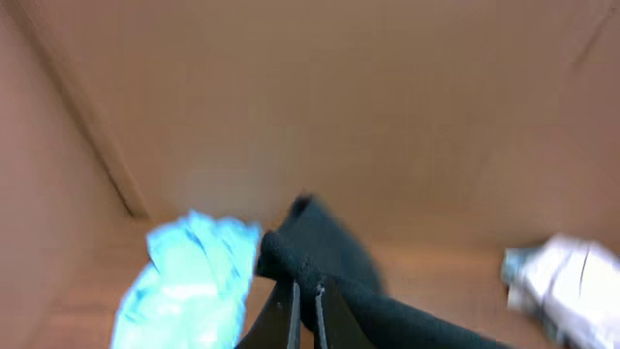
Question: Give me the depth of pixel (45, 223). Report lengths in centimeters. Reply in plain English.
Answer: Roughly 64.6 cm.

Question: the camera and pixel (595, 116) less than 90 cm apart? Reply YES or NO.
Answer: YES.

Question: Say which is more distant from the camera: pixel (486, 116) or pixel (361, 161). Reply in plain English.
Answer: Looks like pixel (361, 161).

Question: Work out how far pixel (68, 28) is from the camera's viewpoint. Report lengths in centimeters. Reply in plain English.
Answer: 54.0 cm.

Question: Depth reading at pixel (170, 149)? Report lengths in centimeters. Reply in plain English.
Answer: 70.9 cm or so.

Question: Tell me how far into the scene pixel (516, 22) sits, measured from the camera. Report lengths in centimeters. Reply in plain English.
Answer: Somewhere near 48.1 cm.

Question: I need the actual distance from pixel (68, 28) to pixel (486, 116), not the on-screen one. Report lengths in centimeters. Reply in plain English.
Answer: Around 77.0 cm, point to point.

